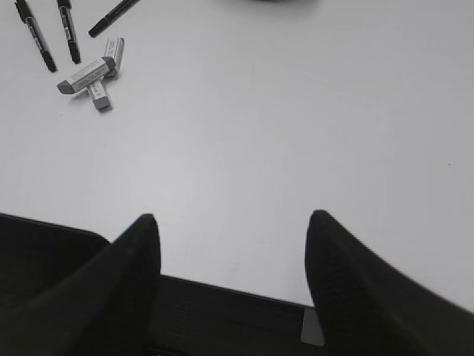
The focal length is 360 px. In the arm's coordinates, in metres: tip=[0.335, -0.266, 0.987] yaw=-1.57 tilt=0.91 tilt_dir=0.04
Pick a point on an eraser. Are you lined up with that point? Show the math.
Eraser: pixel (104, 64)
Going straight down, the gripper lands at: (243, 311)
Error right in the picture ≈ -0.144 m
Error up in the picture ≈ 0.250 m
Picture right, in the arm's axes = (cos(yaw), sin(yaw)) = (cos(-1.57), sin(-1.57)) = (0.001, -1.000)
Picture up, in the arm's axes = (-sin(yaw), cos(yaw)) = (1.000, 0.001)
Move = error right × picture right + error up × picture up = -0.144 × (0.001, -1.000) + 0.250 × (1.000, 0.001) = (0.250, 0.144) m
Target = tip + move = (0.335, -0.266) + (0.250, 0.144) = (0.585, -0.122) m
Length of the move = √(0.250² + 0.144²) = 0.289 m
Lined up (within 0.02 m)? 0.289 ≥ 0.02, so no
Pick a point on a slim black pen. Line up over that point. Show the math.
Slim black pen: pixel (112, 15)
Going straight down, the gripper lands at: (243, 311)
Error right in the picture ≈ -0.154 m
Error up in the picture ≈ 0.347 m
Picture right, in the arm's axes = (cos(yaw), sin(yaw)) = (cos(-1.57), sin(-1.57)) = (0.001, -1.000)
Picture up, in the arm's axes = (-sin(yaw), cos(yaw)) = (1.000, 0.001)
Move = error right × picture right + error up × picture up = -0.154 × (0.001, -1.000) + 0.347 × (1.000, 0.001) = (0.347, 0.154) m
Target = tip + move = (0.335, -0.266) + (0.347, 0.154) = (0.682, -0.112) m
Length of the move = √(0.347² + 0.154²) = 0.380 m
Lined up to begin with (within 0.02 m)? 0.380 ≥ 0.02, so no
